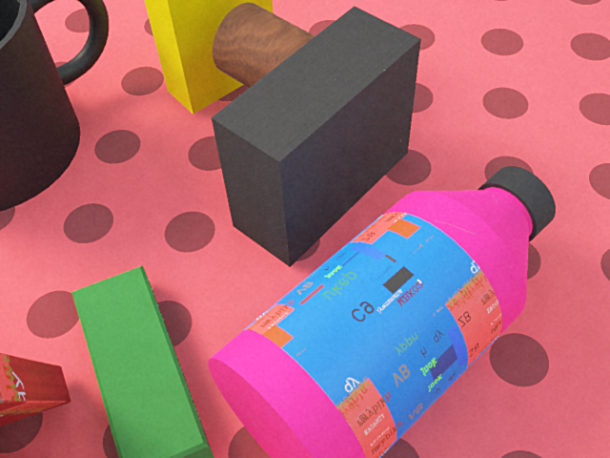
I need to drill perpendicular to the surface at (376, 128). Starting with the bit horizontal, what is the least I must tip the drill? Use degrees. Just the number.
0
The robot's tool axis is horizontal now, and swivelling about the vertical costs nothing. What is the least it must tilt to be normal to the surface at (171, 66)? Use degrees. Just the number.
0
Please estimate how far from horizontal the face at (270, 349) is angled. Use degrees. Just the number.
17
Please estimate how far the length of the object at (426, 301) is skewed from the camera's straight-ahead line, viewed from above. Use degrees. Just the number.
49
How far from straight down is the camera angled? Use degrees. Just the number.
36
